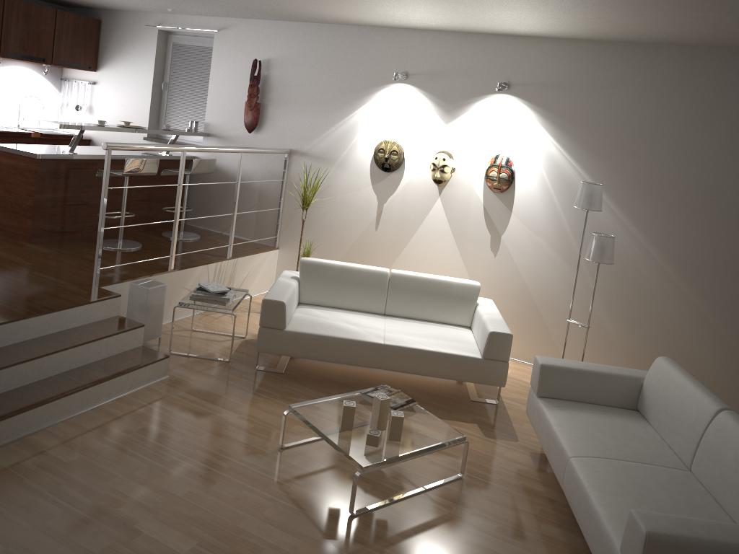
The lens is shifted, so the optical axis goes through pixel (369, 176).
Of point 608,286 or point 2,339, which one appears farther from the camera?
point 608,286

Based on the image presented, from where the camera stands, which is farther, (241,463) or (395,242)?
(395,242)

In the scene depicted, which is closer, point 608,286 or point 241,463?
point 241,463

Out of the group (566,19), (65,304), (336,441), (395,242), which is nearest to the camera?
(336,441)

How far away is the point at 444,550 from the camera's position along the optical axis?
114 inches

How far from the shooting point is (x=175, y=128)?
7.44 metres

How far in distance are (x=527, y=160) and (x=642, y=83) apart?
1100mm

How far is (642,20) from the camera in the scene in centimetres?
419

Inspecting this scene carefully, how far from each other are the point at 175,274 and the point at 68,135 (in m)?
3.37

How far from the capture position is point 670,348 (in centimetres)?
498

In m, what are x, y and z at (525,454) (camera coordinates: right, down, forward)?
(0.96, 1.72, 3.89)

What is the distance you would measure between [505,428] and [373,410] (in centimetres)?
124

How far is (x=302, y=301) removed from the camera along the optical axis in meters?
5.02

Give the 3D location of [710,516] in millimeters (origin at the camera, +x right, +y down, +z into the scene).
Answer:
(1486, 1487, 2754)

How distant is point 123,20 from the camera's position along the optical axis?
7.58m

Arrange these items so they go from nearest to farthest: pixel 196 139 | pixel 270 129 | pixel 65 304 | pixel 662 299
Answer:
pixel 65 304 < pixel 662 299 < pixel 270 129 < pixel 196 139

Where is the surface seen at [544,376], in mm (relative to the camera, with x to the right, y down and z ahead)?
(1066, 1220, 3849)

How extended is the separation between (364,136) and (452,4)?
76.7 inches

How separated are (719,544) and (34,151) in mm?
5502

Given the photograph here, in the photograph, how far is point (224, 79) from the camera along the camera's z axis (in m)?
6.92

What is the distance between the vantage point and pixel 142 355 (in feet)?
13.9

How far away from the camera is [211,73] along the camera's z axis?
700cm

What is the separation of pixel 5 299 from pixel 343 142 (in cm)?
323
